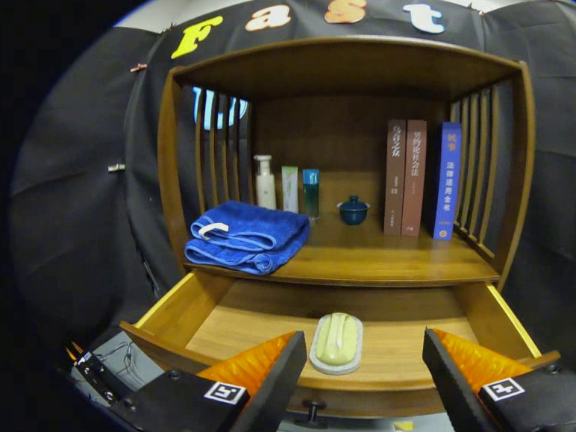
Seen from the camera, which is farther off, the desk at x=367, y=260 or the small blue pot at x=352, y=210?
The small blue pot is deeper.
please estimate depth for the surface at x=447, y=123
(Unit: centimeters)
I'd say 35 cm.
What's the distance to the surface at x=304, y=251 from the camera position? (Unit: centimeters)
About 43 cm.
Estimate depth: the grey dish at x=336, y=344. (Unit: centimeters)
29 cm from the camera.
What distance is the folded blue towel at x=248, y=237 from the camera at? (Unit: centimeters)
Around 39 cm.
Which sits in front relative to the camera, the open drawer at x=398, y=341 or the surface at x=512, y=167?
The surface at x=512, y=167 sits closer.
